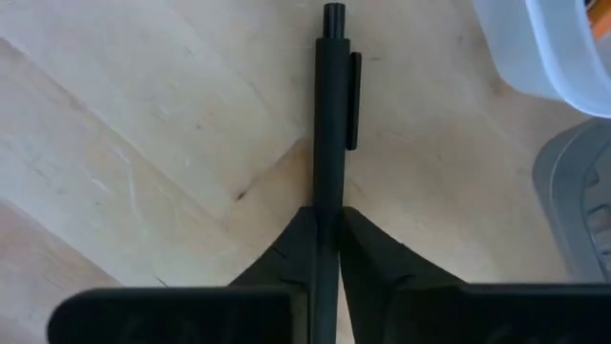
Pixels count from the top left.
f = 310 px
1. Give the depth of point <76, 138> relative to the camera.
80 mm
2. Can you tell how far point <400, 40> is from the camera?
78 mm
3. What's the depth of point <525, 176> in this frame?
89 mm
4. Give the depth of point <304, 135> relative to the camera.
83 mm
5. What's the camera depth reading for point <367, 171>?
87 mm
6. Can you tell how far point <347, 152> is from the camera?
85 mm
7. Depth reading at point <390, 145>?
85 mm
